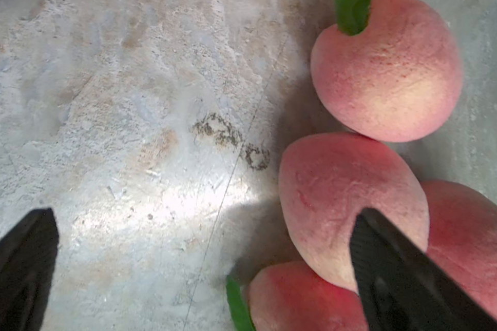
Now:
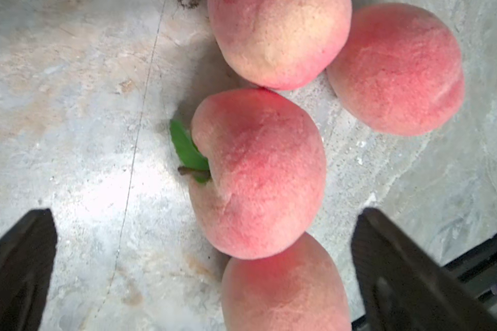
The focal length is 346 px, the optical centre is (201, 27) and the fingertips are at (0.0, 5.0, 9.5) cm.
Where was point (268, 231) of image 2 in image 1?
out of view
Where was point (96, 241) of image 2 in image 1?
out of view
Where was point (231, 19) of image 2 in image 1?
[307, 223]
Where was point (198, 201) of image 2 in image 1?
out of view
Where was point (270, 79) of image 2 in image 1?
[339, 285]
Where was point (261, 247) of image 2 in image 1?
out of view
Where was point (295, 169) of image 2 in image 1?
out of view
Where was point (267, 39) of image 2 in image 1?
[343, 260]
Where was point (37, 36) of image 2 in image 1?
[116, 195]
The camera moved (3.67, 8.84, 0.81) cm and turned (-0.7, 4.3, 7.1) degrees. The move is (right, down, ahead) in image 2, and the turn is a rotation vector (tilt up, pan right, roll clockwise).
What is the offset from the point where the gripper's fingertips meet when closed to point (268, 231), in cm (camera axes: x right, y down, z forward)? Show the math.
In image 1: out of view, so can't triangulate
Depth: about 16.1 cm
Right of the camera: about 3.1 cm
Down from the camera: about 8.9 cm
Offset = (right, down, depth) - fingertips = (3.1, 8.9, 16.1) - (0.0, 5.0, 9.5) = (3.1, 3.9, 6.6) cm
Is that point where the fingertips would close? no
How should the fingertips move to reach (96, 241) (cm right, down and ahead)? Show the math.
In image 1: out of view, so can't triangulate
Depth: about 20.2 cm
Right of the camera: about -6.1 cm
Down from the camera: about 11.7 cm
Offset = (right, down, depth) - fingertips = (-6.1, 11.7, 20.2) - (0.0, 5.0, 9.5) = (-6.1, 6.7, 10.7) cm
Is that point where the fingertips would close? no
